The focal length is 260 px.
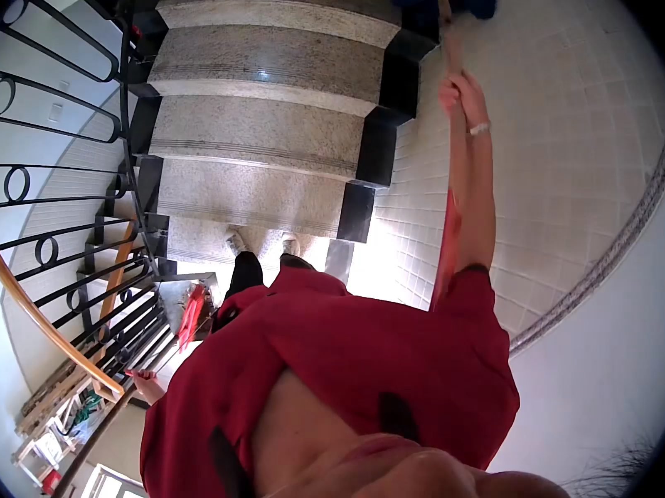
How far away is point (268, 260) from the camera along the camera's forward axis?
1.311m

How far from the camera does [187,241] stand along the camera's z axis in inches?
48.45

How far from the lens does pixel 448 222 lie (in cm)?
31.7

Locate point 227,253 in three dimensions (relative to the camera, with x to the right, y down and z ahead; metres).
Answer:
(-0.548, 0.024, 1.258)

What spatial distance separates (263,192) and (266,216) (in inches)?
4.29

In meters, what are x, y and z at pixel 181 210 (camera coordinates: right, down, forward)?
(-0.715, -0.183, 1.052)

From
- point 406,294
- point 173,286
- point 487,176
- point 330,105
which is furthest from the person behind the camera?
point 173,286

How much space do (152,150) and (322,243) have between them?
0.984m

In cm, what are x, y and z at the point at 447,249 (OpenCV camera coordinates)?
(15.5, 0.1, 31.9)

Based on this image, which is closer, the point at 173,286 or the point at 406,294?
the point at 406,294

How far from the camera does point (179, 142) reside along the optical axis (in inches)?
32.77

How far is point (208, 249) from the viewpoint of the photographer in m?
1.253

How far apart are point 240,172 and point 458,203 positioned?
99.8 cm

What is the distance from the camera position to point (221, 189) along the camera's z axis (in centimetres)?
106.8

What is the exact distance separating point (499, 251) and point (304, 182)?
34.73 inches

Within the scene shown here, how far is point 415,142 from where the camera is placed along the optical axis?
32.39 inches

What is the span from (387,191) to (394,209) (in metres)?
0.116

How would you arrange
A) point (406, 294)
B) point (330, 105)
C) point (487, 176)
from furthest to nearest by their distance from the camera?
point (330, 105) → point (406, 294) → point (487, 176)

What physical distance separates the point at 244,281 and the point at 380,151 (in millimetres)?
717

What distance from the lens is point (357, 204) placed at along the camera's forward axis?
1.173 metres

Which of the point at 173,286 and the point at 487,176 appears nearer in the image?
the point at 487,176

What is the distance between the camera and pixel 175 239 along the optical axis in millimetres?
1214
